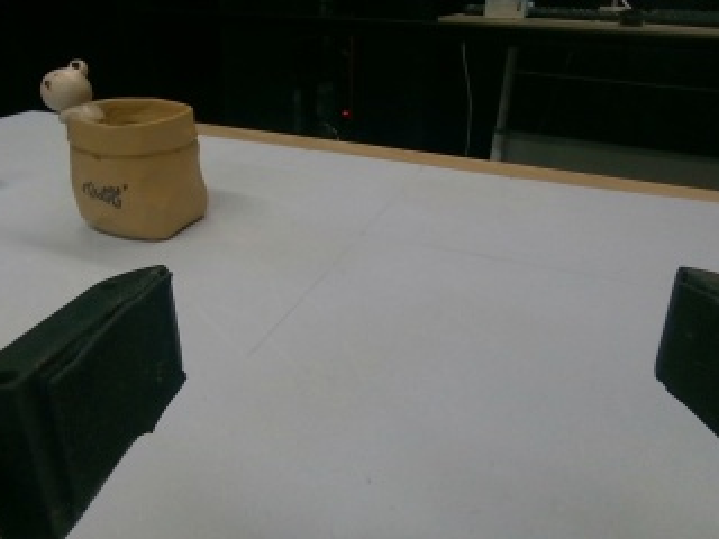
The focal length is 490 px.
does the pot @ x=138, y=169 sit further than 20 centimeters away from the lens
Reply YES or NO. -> YES
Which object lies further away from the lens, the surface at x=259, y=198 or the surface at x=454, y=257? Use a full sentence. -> When the surface at x=259, y=198 and the surface at x=454, y=257 are compared by camera distance, the farther is the surface at x=259, y=198.
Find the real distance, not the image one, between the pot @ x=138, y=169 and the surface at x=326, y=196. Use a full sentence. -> A string stretched from the pot @ x=138, y=169 to the surface at x=326, y=196 would measure 14.0 centimeters.
